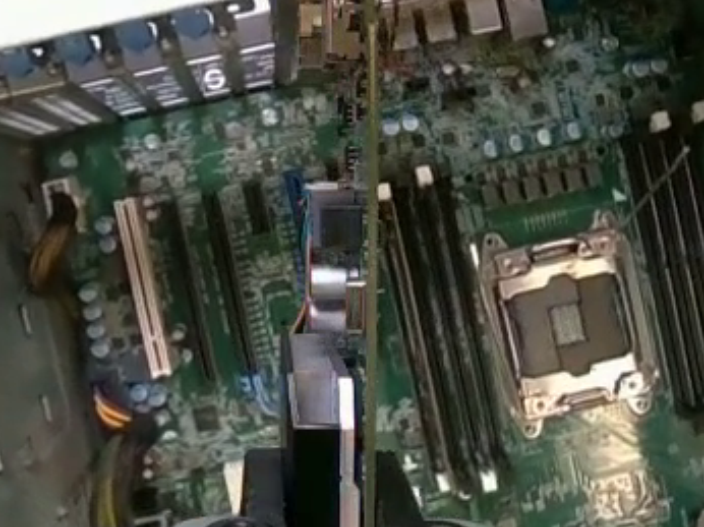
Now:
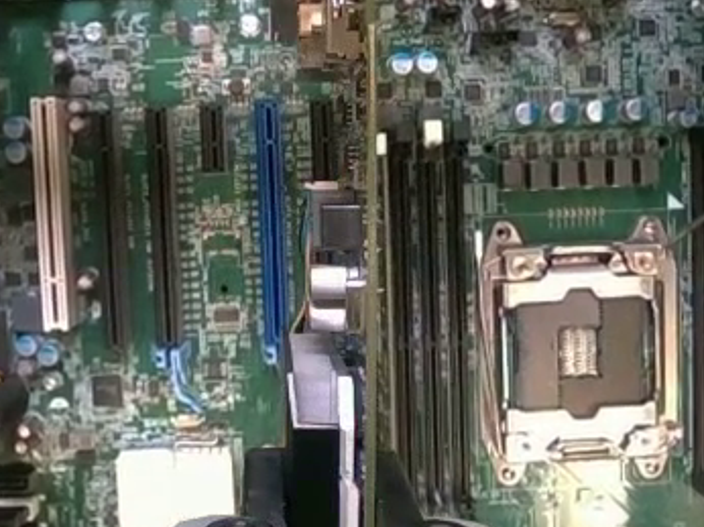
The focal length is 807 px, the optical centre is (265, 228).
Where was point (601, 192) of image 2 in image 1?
[560, 197]
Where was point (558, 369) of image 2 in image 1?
[554, 340]
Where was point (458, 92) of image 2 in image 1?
[438, 140]
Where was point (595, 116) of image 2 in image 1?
[545, 141]
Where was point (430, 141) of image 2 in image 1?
[423, 182]
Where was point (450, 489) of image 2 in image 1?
[488, 448]
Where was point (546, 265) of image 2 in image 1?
[529, 261]
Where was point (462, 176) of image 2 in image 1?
[453, 204]
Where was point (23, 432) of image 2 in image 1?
[147, 461]
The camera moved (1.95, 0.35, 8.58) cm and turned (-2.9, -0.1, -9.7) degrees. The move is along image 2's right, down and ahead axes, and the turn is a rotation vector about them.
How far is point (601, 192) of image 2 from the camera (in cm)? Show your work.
Same point in image 1: (560, 197)
Lens distortion: small
Without the rotation = (560, 197) rotated by (2.9, 0.1, 9.7) degrees = (567, 207)
Shift in x = 567 − 601 = -34 px
Pixels from centre = 567 − 265 = 302 px
Depth = (focal length × move right − pixels from centre × move ahead) ÷ shift = (807 × 1.95 − 302 × 8.58) ÷ (-34) = (1573.65 − 2591.16) ÷ (-34) = -1017.51 ÷ (-34) = 29.9 cm
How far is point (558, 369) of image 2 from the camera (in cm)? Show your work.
Same point in image 1: (554, 340)
Lens distortion: small
Without the rotation = (554, 340) rotated by (2.9, 0.1, 9.7) degrees = (534, 346)
Shift in x = 534 − 558 = -24 px
Pixels from centre = 534 − 265 = 269 px
Depth = (focal length × move right − pixels from centre × move ahead) ÷ shift = (807 × 1.95 − 269 × 8.58) ÷ (-24) = (1573.65 − 2308.02) ÷ (-24) = -734.37 ÷ (-24) = 30.6 cm
